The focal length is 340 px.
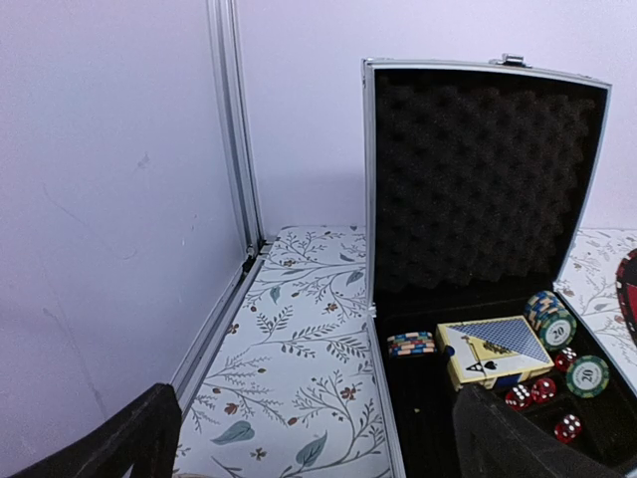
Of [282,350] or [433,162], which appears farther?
[282,350]

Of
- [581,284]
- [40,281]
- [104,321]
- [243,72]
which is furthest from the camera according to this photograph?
[243,72]

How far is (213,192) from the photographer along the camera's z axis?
42.9 cm

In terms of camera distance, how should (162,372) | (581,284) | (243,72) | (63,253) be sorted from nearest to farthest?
(63,253), (162,372), (581,284), (243,72)

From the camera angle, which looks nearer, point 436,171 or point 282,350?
point 436,171

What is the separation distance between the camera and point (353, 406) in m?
0.242

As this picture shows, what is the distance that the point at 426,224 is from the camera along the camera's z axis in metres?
0.254

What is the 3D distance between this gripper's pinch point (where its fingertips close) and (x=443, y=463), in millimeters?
142

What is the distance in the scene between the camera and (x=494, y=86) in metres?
0.194

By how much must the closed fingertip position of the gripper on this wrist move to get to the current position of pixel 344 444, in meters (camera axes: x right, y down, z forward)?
(0.021, 0.100, 0.119)

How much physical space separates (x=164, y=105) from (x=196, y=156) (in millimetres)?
84

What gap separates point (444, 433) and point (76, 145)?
33.3 cm

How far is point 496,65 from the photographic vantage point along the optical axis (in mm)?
184

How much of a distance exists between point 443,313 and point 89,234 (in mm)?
304

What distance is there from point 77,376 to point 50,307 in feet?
0.195

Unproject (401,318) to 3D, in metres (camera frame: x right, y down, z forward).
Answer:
(0.074, 0.073, 0.282)

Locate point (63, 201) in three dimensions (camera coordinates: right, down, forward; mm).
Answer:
(-182, -24, 197)

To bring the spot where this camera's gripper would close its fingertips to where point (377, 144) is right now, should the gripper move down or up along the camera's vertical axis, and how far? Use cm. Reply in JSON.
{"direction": "up", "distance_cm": 11.1}

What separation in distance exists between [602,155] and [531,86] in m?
0.368

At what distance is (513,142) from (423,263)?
0.123 metres

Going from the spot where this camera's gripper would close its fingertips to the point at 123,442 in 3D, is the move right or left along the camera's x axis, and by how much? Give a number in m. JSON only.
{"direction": "left", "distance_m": 0.046}

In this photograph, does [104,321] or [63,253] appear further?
[104,321]

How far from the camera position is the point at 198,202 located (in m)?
0.394

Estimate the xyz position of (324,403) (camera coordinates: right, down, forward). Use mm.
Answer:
(7, 135, 248)

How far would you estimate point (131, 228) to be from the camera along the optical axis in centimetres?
27.6

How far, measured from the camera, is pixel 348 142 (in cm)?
46.5

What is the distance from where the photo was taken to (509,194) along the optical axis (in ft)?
0.784
